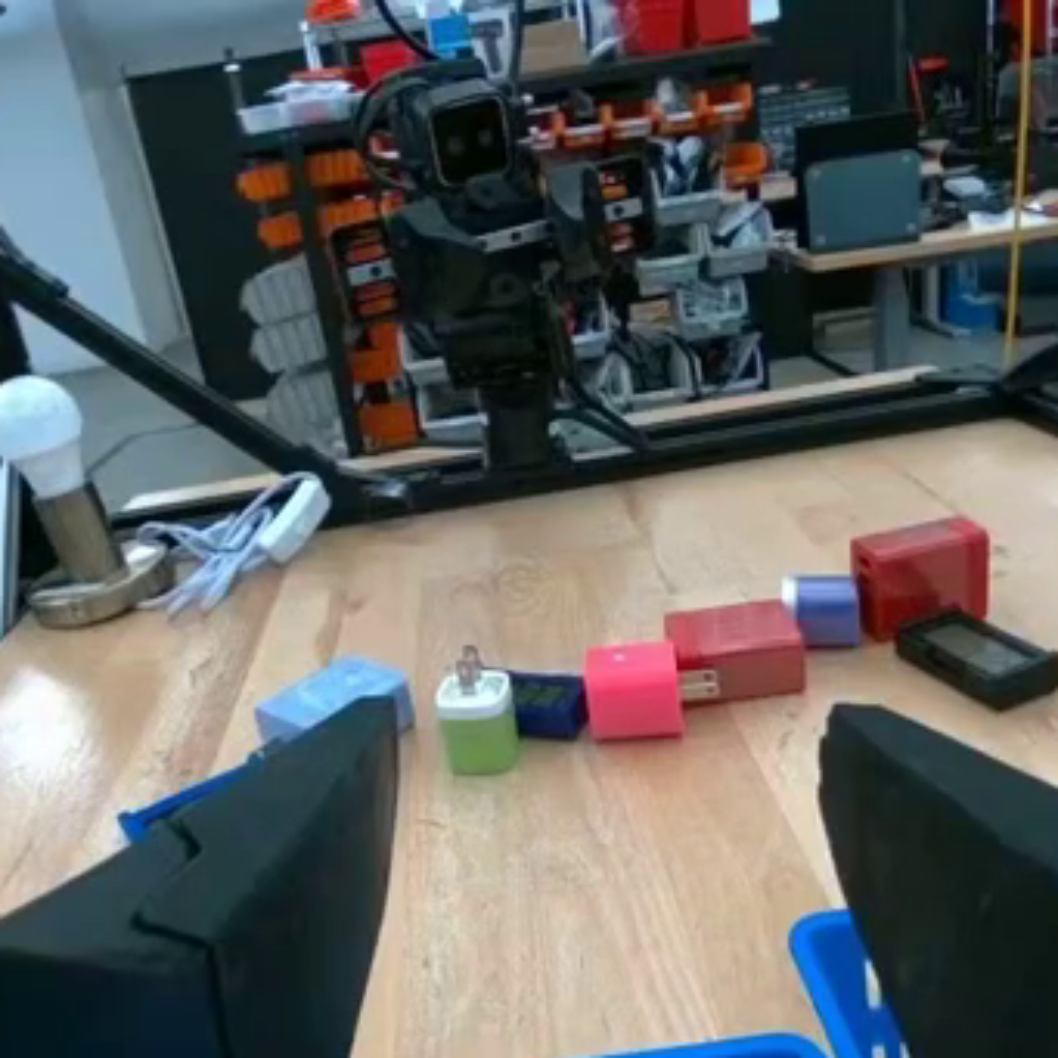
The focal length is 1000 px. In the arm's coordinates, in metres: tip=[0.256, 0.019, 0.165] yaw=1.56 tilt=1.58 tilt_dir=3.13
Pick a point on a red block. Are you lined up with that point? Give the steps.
Red block: at (919, 563)
Spot straight below the gripper: below the picture
Offset right in the picture ≈ 0.156 m
Offset up in the picture ≈ 0.330 m
Picture right, in the arm's axes = (cos(yaw), sin(yaw)) = (cos(1.56), sin(1.56)) = (0.011, 1.000)
Picture up, in the arm's axes = (-sin(yaw), cos(yaw)) = (-1.000, 0.011)
Move = offset right * picture right + offset up * picture up = 0.156 * (0.011, 1.000) + 0.330 * (-1.000, 0.011) = (-0.328, 0.160) m
New position = tip + move = (0.256, 0.019) + (-0.328, 0.160) = (-0.072, 0.179) m
Length of the move = sqrt((-0.328)^2 + 0.160^2) = 0.365 m
Lined up (within 0.02 m)? 0.365 >= 0.02, so no
